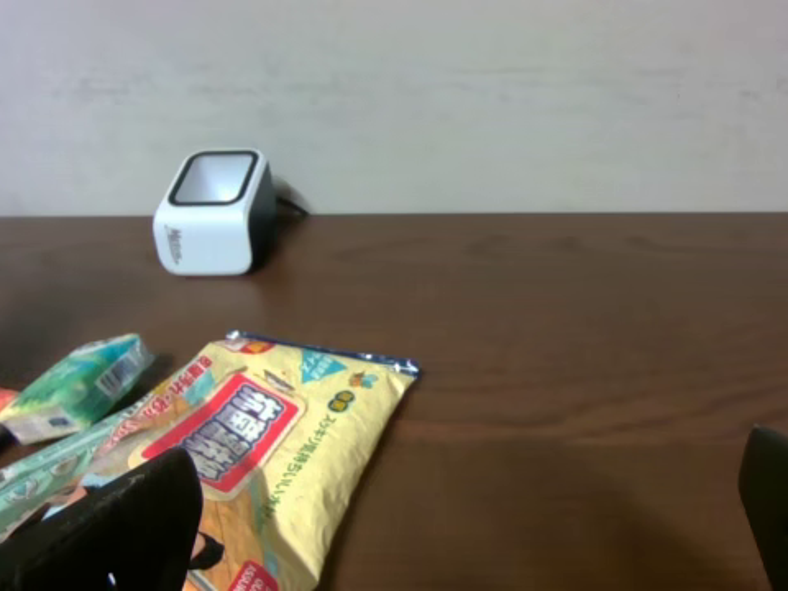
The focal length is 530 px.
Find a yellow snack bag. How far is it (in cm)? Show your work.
Pixel: (273, 409)
Endpoints: (143, 399), (348, 499)
Size in the image = √((348 − 143)² + (499 − 399)²) = 228 px
Actual size ≈ 11.5 cm
Depth = focal length × actual size ÷ size in the image = 530 × 11.5 ÷ 228 = 26.7 cm
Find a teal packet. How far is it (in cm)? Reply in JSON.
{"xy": [64, 401], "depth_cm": 30.3}
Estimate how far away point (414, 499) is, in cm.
28.3
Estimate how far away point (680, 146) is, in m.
0.572
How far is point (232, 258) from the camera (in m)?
0.483
